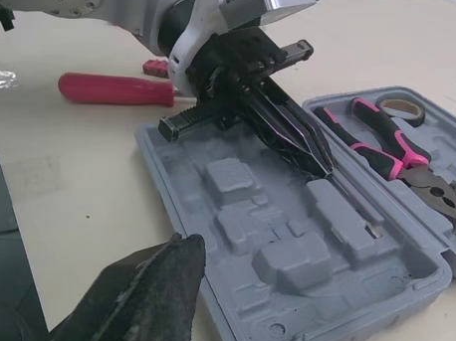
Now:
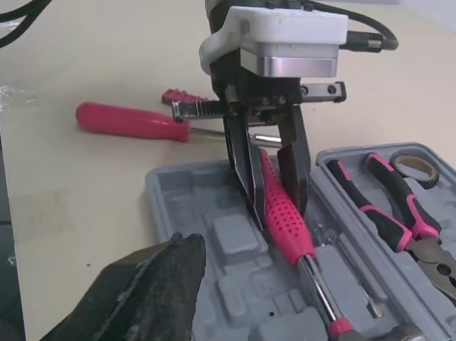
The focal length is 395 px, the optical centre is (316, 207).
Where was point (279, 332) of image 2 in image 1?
[281, 253]
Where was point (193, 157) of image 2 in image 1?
hidden
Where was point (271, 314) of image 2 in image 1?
[271, 242]
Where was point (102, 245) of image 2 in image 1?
[99, 199]
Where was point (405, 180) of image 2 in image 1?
[392, 119]
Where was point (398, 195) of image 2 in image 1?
[386, 133]
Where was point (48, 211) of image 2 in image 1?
[42, 174]
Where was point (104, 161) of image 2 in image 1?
[92, 127]
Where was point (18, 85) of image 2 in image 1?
out of view
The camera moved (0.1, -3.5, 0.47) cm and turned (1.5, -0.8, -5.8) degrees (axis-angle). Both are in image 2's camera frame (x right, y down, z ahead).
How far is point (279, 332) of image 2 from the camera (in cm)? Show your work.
In image 1: (281, 253)
Lens distortion: small
Corrected for the turn = (281, 253) rotated by (-1.5, 0.8, 5.8) degrees = (281, 260)
Disparity in y = 260 - 332 = -72 px
Pixels from centre = 260 - 207 = 53 px
Depth = (focal length * move down - pixels from centre * move ahead) / disparity = (395 * (-3.5) - 53 * 0.47) / (-72) = (-1382.5 - 24.91) / (-72) = -1407.41 / (-72) = 19.5 cm
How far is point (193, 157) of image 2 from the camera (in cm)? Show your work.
In image 1: hidden, so can't triangulate
Depth by eye ≈ 31.9 cm
